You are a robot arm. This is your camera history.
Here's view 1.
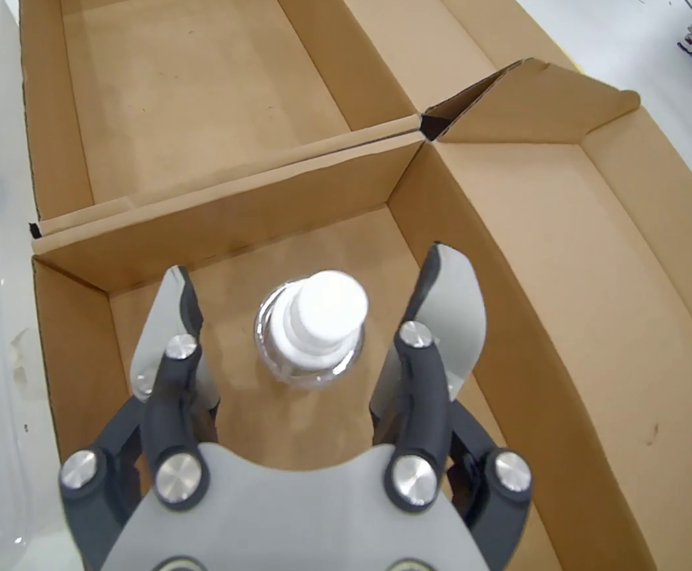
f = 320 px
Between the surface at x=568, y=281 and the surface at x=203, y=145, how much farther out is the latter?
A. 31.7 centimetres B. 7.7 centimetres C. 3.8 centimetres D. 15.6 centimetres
C.
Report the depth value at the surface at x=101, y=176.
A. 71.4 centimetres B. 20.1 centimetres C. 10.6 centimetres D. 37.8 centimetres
B.
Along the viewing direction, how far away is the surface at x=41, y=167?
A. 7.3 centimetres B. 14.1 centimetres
B.
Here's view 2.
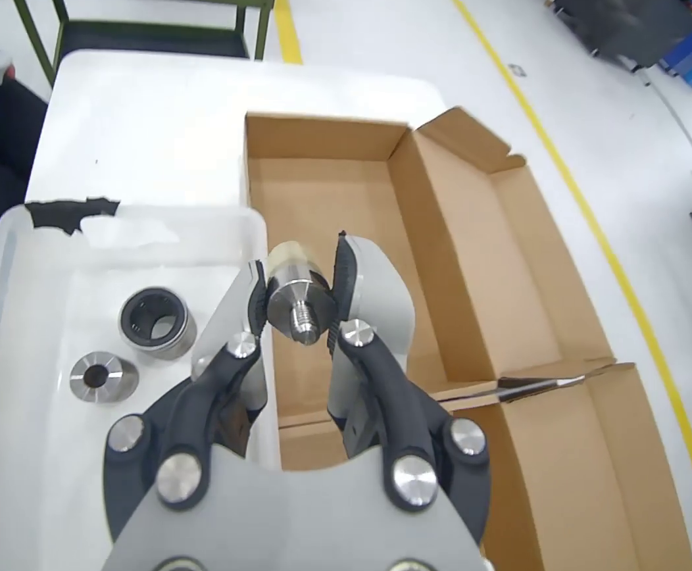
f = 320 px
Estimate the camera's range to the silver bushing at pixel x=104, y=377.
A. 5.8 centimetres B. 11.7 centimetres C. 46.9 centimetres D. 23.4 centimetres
D.
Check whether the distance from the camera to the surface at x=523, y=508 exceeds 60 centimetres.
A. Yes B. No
B.
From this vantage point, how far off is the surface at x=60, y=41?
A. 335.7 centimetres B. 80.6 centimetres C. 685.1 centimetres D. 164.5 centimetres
B.
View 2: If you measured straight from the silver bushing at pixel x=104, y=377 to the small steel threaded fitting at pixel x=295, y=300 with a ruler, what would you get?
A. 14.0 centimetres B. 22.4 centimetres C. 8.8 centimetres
B.
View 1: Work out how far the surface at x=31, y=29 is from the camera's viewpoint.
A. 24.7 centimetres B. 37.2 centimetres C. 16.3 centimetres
C.
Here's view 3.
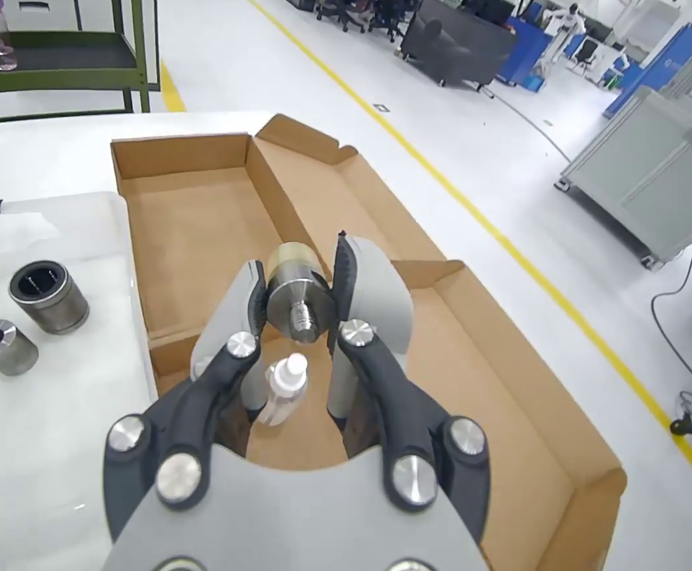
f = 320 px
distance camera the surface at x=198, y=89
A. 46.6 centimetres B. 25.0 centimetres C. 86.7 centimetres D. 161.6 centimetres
D.
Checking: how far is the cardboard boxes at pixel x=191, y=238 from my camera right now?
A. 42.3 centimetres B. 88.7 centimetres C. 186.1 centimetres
A.
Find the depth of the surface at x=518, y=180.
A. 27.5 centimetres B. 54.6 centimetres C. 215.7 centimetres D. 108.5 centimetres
C.
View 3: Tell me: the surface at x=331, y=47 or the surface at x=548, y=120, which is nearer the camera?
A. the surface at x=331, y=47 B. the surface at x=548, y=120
A.
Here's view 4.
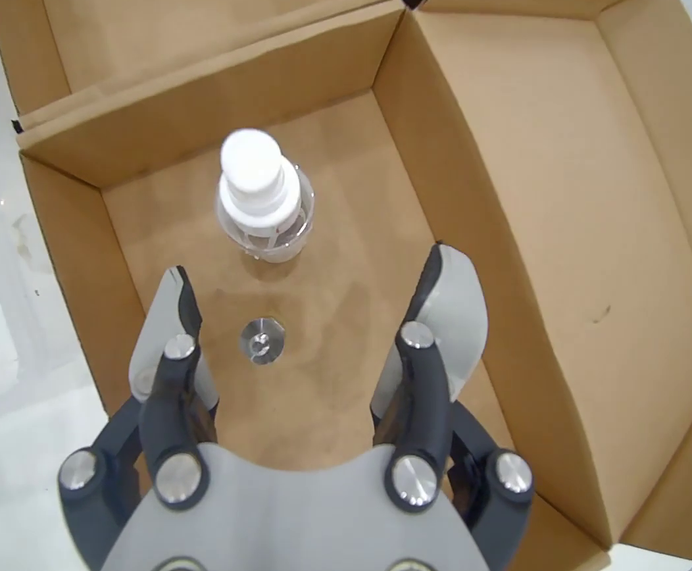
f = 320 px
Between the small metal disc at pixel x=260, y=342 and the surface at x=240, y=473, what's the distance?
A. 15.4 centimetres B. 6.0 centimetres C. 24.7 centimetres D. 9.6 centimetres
A.
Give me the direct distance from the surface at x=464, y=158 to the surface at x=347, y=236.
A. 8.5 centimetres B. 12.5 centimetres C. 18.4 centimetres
A.
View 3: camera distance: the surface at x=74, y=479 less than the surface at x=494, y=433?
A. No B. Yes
B.
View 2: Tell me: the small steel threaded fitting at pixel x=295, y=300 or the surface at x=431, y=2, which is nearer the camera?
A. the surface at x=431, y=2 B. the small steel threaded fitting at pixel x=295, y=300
B.
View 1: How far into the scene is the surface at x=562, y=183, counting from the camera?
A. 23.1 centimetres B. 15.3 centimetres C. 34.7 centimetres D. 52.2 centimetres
A.
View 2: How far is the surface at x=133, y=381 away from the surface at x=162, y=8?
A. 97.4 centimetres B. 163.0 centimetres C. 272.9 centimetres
B.
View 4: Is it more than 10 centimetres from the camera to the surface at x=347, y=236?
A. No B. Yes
B.
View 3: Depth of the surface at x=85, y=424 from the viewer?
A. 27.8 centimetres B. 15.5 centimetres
A.
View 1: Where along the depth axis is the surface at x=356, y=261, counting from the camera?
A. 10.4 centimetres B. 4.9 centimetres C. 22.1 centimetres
C.
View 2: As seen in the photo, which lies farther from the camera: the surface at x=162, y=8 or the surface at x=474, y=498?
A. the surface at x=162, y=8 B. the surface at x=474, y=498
A.
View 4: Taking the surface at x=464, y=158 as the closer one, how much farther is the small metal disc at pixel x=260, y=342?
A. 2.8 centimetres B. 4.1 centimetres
B.
